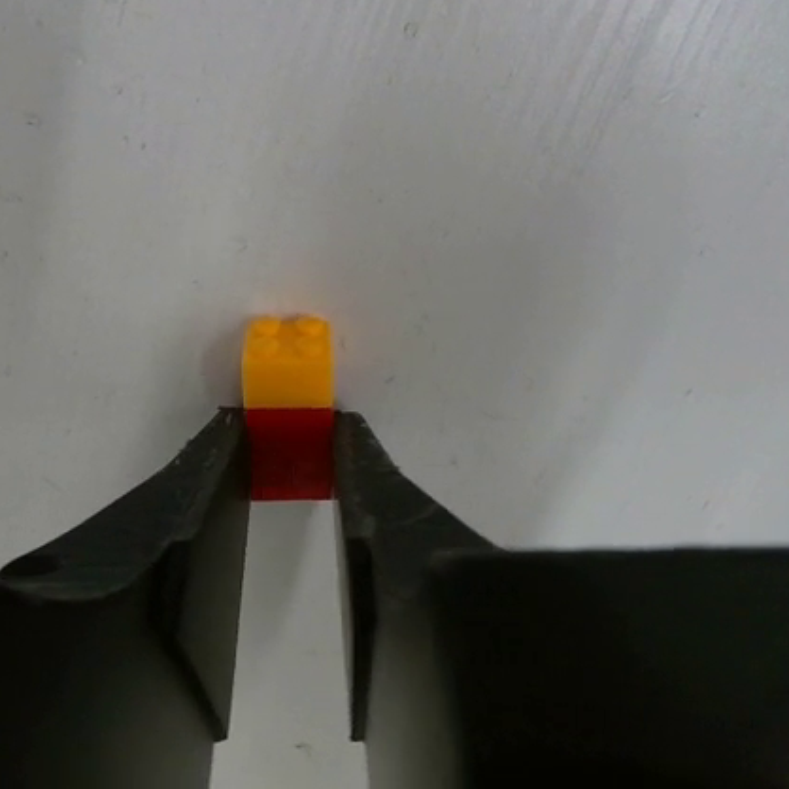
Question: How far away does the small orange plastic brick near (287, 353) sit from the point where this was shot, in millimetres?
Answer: It's roughly 136 millimetres from the lens.

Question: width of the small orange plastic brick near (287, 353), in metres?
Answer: Somewhere near 0.016 metres.

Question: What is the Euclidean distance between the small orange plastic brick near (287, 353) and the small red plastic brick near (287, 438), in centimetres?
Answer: approx 1.7 centimetres

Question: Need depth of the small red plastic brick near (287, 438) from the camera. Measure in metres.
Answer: Its depth is about 0.141 metres.

